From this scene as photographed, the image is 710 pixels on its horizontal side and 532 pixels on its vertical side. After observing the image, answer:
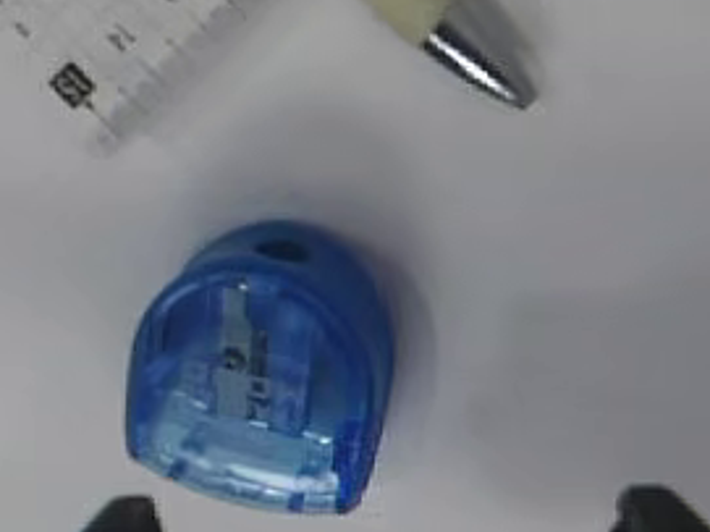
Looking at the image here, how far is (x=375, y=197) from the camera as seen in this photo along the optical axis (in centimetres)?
18.6

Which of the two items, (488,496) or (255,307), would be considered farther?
(488,496)

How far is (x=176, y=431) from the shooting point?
0.187 m

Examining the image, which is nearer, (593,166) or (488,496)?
(593,166)

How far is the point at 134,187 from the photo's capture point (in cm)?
19.3

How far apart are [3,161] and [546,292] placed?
84mm

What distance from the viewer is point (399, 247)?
18.8 cm

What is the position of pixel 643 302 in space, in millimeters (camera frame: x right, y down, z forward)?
(41, 5, 182)

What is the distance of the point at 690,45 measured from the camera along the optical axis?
168 millimetres

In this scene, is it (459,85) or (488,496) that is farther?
(488,496)

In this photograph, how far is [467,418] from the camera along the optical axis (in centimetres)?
19.5

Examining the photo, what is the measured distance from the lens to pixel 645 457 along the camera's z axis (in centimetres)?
19.1

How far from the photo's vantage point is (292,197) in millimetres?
188

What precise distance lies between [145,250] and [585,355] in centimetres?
6.8

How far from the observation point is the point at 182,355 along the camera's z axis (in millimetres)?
182

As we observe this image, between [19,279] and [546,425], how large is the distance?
0.085 metres

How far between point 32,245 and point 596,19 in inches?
3.64

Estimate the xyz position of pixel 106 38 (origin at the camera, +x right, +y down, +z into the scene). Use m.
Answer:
(-0.033, -0.031, 0.174)

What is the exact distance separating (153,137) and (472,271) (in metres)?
0.051

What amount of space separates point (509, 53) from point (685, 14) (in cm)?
2.3

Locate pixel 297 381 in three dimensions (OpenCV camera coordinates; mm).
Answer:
(-8, 16, 180)
